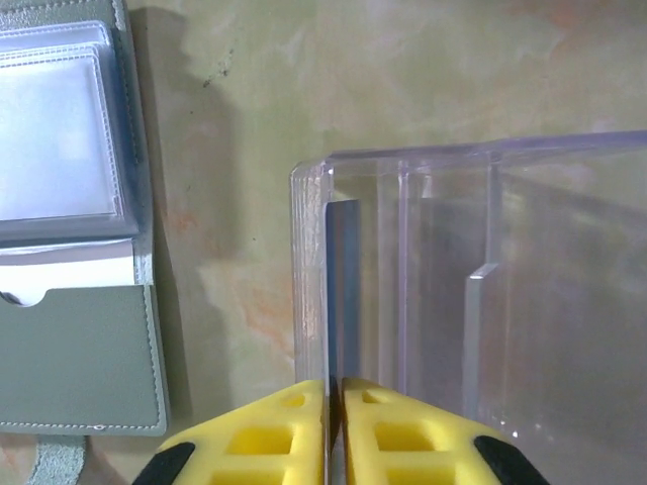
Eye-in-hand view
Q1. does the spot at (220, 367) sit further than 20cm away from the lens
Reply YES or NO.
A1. NO

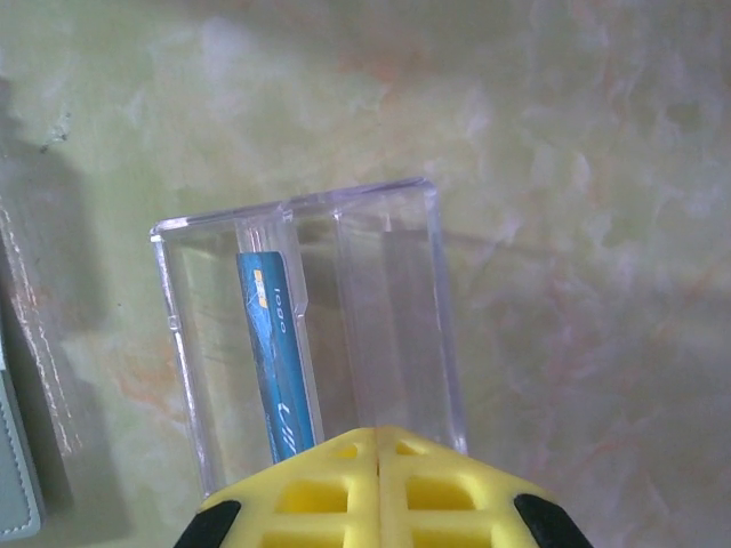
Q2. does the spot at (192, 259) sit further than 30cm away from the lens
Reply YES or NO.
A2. NO

